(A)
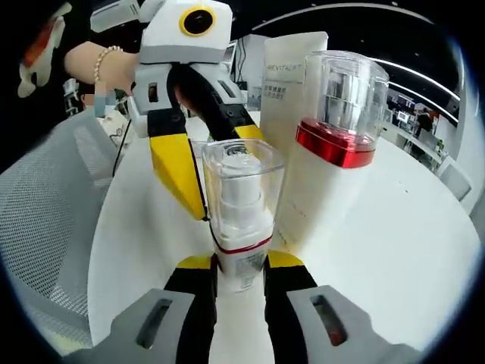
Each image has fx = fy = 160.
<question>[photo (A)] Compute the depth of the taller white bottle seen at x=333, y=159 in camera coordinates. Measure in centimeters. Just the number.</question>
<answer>5.8</answer>
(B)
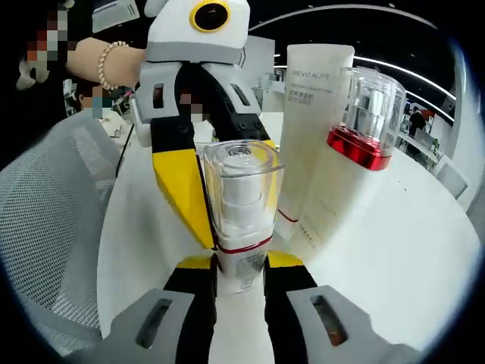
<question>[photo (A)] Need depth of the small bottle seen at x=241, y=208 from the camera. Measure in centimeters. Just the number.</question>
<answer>6.2</answer>
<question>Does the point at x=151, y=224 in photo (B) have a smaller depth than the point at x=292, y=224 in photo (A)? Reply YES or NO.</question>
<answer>NO</answer>
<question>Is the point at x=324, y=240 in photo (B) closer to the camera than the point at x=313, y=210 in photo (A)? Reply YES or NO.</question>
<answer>NO</answer>
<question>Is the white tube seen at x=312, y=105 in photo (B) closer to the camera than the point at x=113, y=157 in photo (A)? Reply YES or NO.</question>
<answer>YES</answer>
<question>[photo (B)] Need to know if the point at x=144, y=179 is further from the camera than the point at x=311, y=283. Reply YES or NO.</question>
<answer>YES</answer>
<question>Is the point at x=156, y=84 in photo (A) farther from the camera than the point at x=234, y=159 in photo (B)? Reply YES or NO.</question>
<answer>YES</answer>
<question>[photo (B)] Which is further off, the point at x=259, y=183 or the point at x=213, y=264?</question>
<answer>point at x=213, y=264</answer>
